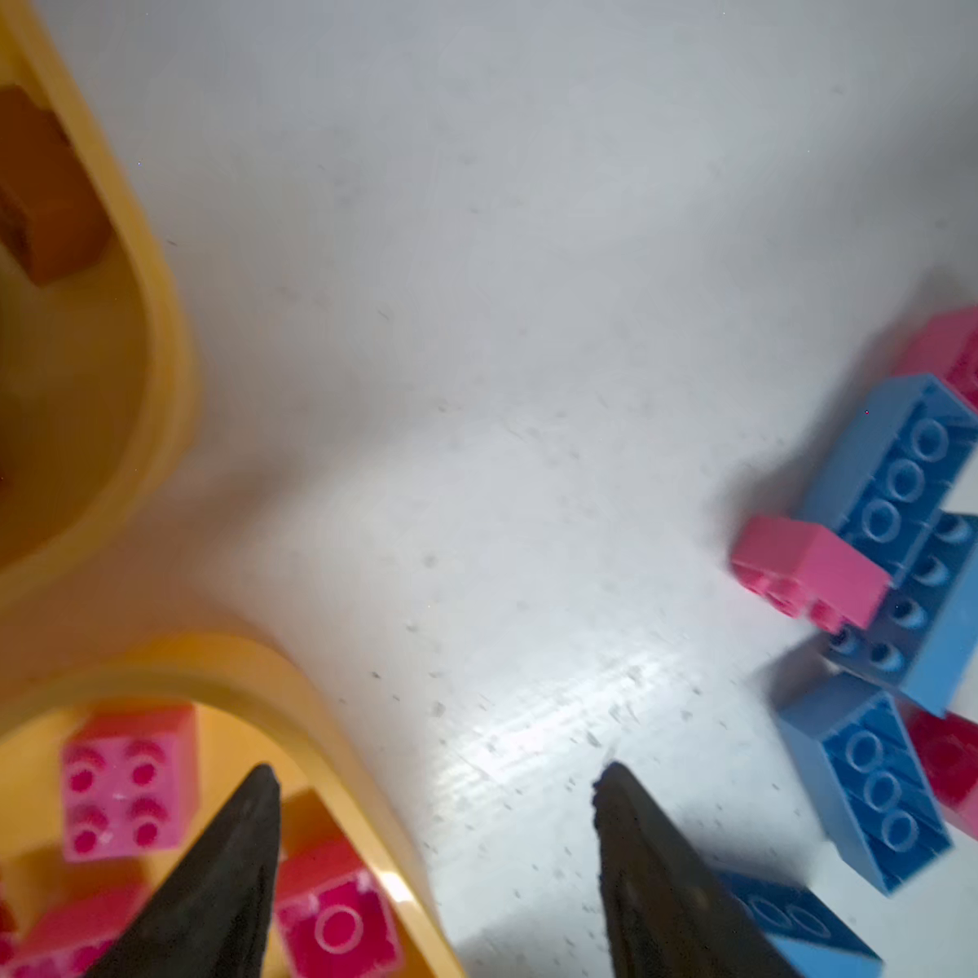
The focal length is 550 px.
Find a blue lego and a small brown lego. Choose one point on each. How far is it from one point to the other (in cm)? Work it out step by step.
Blue lego: pixel (914, 649), depth ~ 18.4 cm
Small brown lego: pixel (23, 178), depth ~ 13.4 cm
Difference across the image ~ 28.8 cm
Depth difference = 18.4 - 13.4 = 5.0 cm
Distance = sqrt(difference across the image**2 + depth difference**2) = sqrt(28.8**2 + 5.0**2) = 29.2 cm
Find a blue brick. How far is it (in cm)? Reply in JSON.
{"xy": [843, 728], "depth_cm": 19.5}
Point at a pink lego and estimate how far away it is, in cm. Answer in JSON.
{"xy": [131, 759], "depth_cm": 15.2}
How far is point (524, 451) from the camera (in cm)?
19.2
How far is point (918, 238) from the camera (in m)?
0.211
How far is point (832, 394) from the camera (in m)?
0.209
